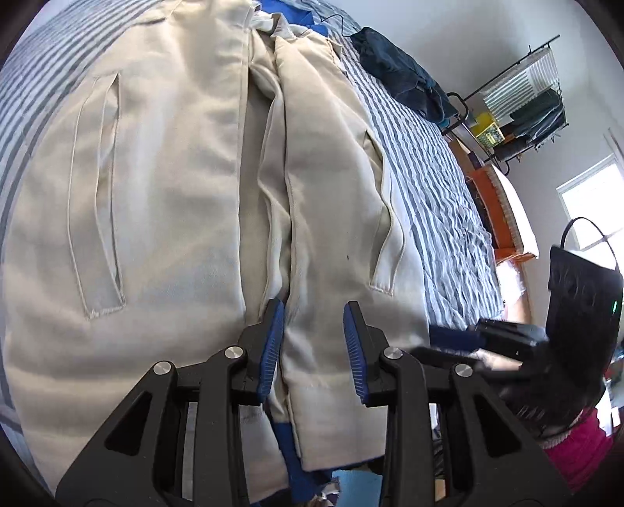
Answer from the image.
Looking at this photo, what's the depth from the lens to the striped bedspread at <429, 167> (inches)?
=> Approx. 14.2 inches.
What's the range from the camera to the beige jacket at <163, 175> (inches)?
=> Approx. 4.1 inches.
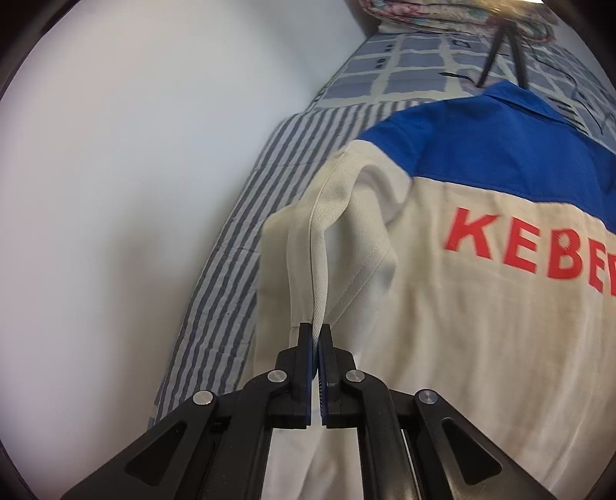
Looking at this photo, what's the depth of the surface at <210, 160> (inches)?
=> Approx. 13.2 inches.
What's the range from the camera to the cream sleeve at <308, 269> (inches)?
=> Approx. 4.7 inches.
